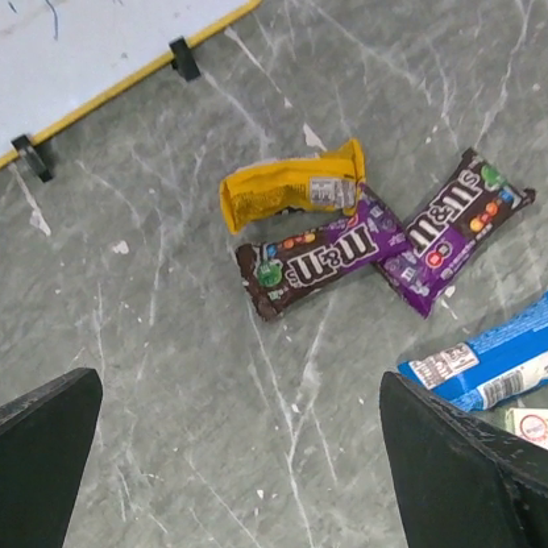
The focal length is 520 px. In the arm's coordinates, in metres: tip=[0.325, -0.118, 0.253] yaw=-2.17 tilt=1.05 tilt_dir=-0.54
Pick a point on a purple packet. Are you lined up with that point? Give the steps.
Purple packet: pixel (477, 200)
Going straight down, the gripper lands at: (297, 402)
Gap right in the image ≈ 0.129 m
Gap up in the image ≈ 0.140 m
Image right, in the arm's axes = (cos(yaw), sin(yaw)) = (cos(-2.17), sin(-2.17)) = (-0.564, -0.826)
Image up, in the arm's axes = (-sin(yaw), cos(yaw)) = (0.826, -0.564)
Move = gap right · image right + gap up · image up = 0.129 · (-0.564, -0.826) + 0.140 · (0.826, -0.564) = (0.043, -0.186) m
Goal = tip + move = (0.325, -0.118) + (0.043, -0.186) = (0.368, -0.304) m
Length of the move = √(0.043² + (-0.186)²) = 0.191 m
Lined up (within 0.02 m)? 0.191 ≥ 0.02, so no
